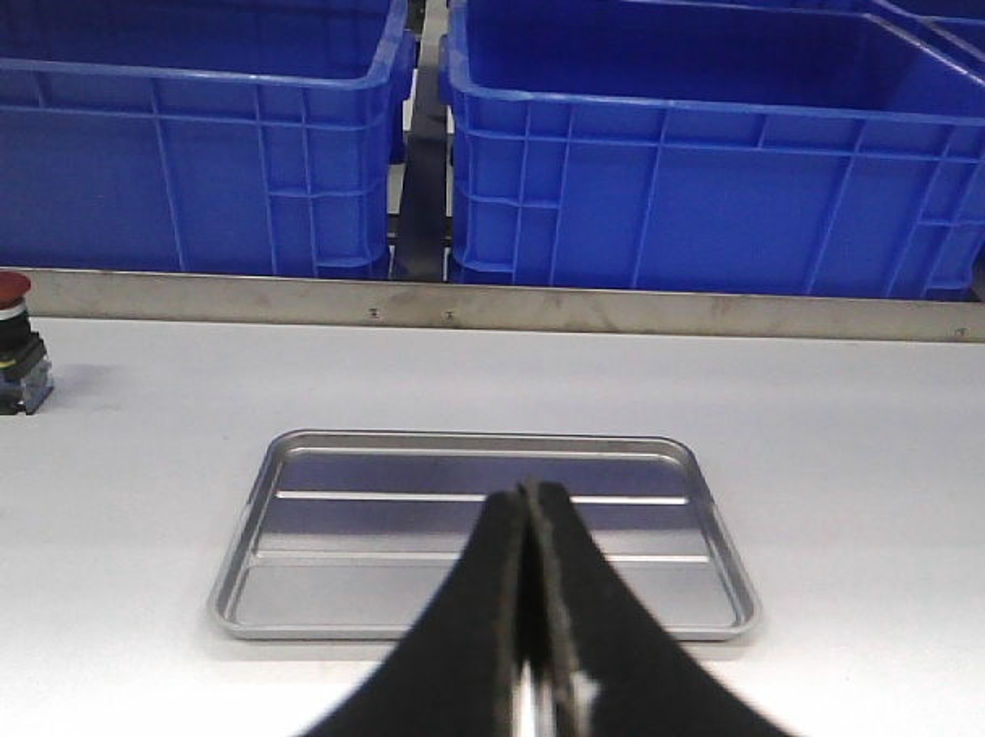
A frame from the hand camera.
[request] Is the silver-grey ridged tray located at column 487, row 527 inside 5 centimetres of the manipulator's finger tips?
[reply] Yes.
